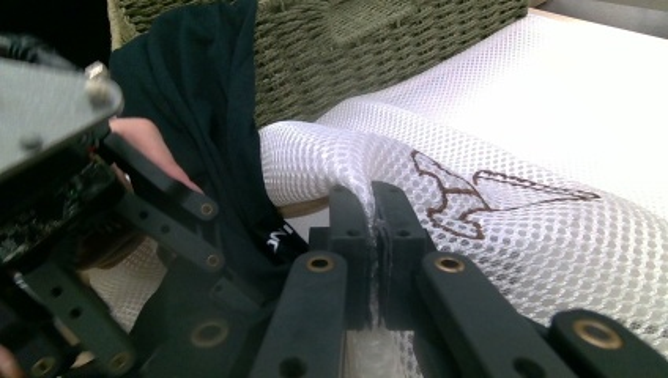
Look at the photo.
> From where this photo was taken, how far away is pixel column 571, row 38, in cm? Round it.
31 centimetres.
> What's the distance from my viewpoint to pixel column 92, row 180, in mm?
126 millimetres.
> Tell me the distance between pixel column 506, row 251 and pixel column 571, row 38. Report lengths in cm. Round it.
30 centimetres.
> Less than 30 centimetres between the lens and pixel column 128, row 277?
Yes.
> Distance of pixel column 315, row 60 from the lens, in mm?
280 millimetres.
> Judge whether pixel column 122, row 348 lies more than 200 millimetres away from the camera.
No.
